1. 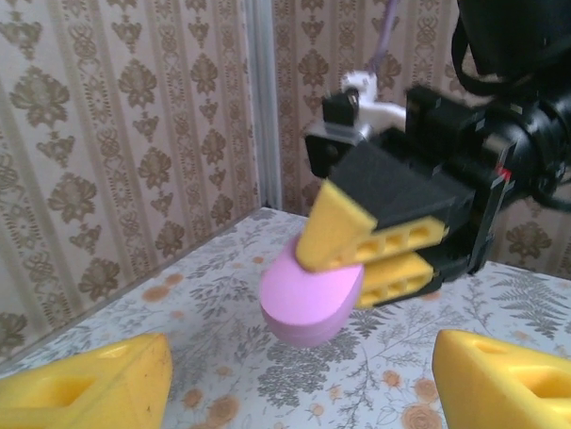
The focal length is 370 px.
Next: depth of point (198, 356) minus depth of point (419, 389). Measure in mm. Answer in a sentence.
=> The range offset of point (198, 356) beyond point (419, 389) is 60 millimeters.
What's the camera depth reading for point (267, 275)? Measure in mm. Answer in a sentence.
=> Point (267, 275) sits 174 millimeters from the camera.
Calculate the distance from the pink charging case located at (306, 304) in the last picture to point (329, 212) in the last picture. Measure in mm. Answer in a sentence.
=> A straight line from the pink charging case located at (306, 304) in the last picture to point (329, 212) in the last picture would be 41 millimeters long.
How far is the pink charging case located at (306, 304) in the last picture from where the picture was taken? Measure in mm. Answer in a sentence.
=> The distance between the camera and the pink charging case located at (306, 304) in the last picture comes out to 156 millimeters.
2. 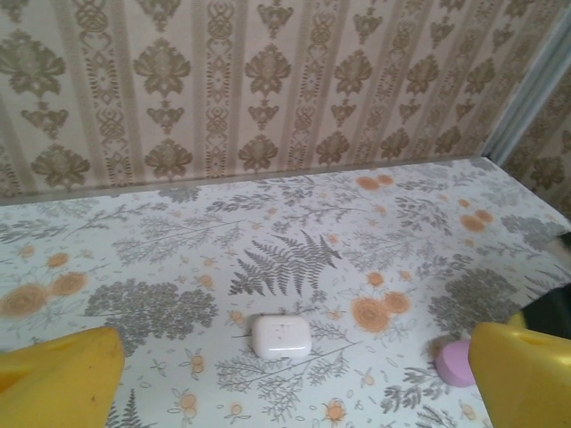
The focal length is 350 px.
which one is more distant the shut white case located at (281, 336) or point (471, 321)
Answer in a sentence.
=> Between the shut white case located at (281, 336) and point (471, 321), the greater distance from the camera belongs to point (471, 321).
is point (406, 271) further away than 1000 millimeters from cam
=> no
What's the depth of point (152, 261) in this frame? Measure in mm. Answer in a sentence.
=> Point (152, 261) sits 409 millimeters from the camera.
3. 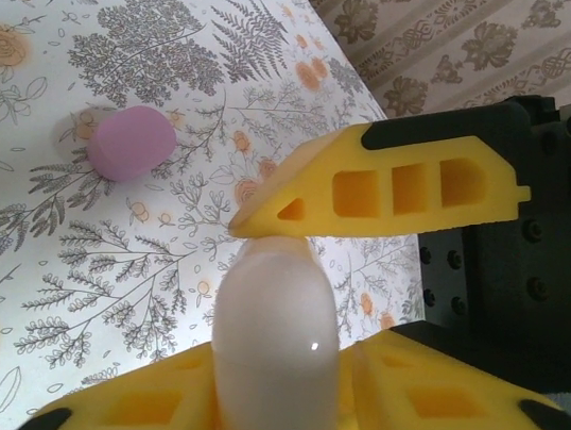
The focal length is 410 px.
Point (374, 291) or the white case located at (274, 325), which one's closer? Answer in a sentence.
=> Measured from the camera, the closer of the white case located at (274, 325) and point (374, 291) is the white case located at (274, 325).
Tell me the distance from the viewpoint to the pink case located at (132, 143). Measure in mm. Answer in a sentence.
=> In camera coordinates, the pink case located at (132, 143) has a depth of 260 millimeters.
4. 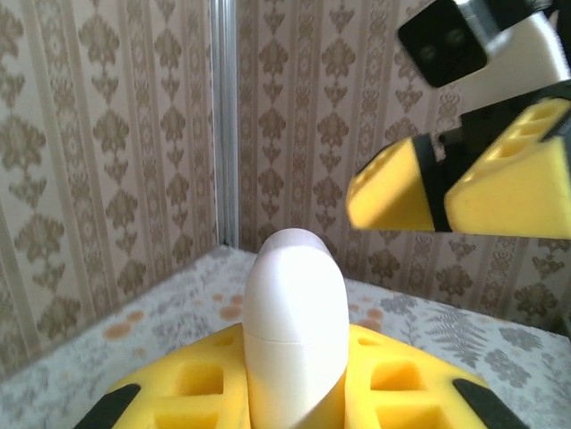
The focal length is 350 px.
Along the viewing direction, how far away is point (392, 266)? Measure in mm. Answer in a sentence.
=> The distance between the camera and point (392, 266) comes out to 744 millimeters.
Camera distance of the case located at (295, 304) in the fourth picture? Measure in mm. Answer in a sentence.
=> The z-distance from the camera to the case located at (295, 304) in the fourth picture is 61 millimeters.
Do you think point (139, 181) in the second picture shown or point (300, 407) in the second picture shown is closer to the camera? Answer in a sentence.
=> Looking at point (139, 181) in the second picture shown and point (300, 407) in the second picture shown, the camera sits closer to point (300, 407) in the second picture shown.
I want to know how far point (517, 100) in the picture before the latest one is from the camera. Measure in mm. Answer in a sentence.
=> The camera sees point (517, 100) in the picture before the latest one at a depth of 116 millimeters.
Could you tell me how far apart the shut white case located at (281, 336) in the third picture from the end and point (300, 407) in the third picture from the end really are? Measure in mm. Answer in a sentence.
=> As the crow flies, the shut white case located at (281, 336) in the third picture from the end to point (300, 407) in the third picture from the end is 64 millimeters.
